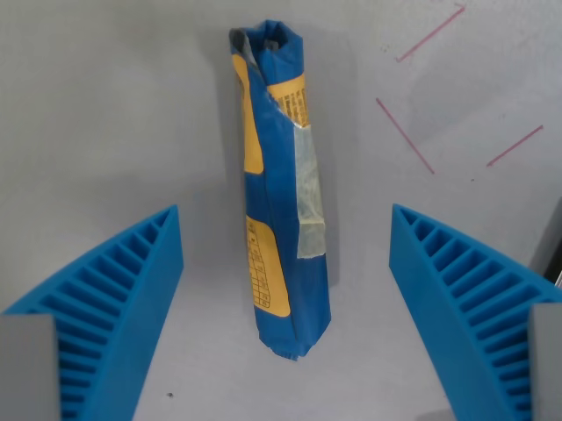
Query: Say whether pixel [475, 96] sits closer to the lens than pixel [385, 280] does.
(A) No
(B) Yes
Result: B
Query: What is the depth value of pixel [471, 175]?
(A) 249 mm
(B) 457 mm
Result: A
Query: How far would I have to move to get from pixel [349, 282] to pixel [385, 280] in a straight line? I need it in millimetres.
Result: 18 mm.
